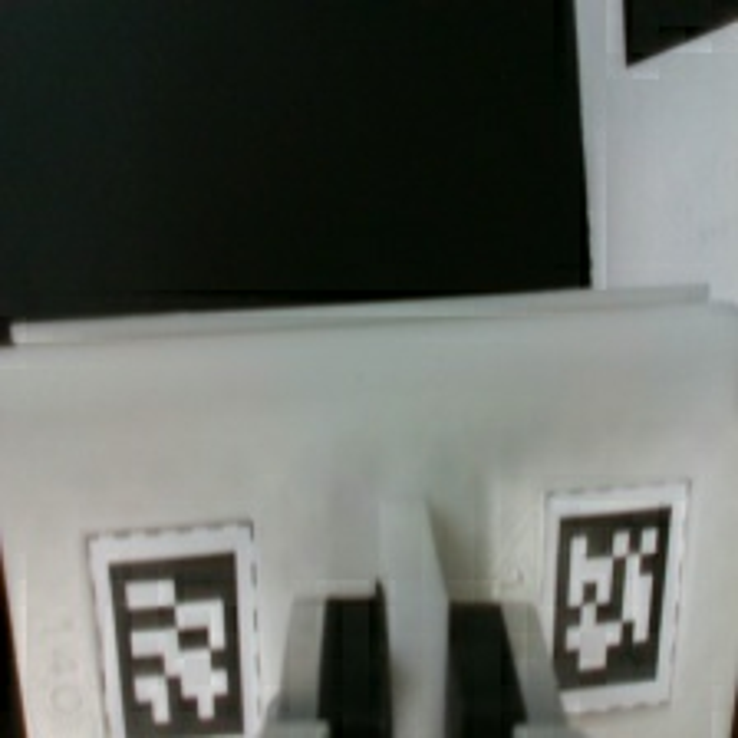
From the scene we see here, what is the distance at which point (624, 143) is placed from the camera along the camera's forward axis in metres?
0.117

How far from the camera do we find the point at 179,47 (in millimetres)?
106

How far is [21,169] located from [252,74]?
0.048 meters

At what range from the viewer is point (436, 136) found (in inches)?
4.50

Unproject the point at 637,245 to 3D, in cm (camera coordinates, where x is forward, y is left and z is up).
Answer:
(12.1, -6.1, 1.5)

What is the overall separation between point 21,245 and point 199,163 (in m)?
0.038

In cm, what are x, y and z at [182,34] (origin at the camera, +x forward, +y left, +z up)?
(10.6, 3.9, 3.7)

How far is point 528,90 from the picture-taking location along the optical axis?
115mm

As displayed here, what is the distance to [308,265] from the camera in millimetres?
116

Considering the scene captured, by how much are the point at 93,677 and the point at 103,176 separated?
6.1 cm

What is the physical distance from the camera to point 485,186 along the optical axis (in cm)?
11.7

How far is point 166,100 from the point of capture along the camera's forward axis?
0.108m

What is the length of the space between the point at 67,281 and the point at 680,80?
136 millimetres

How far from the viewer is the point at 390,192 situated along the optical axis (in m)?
0.115

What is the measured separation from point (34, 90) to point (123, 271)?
0.026m

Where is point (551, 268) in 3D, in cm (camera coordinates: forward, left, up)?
(12.2, -4.2, 1.2)

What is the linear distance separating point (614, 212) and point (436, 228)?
4.1 cm

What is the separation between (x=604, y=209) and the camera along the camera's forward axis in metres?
0.120
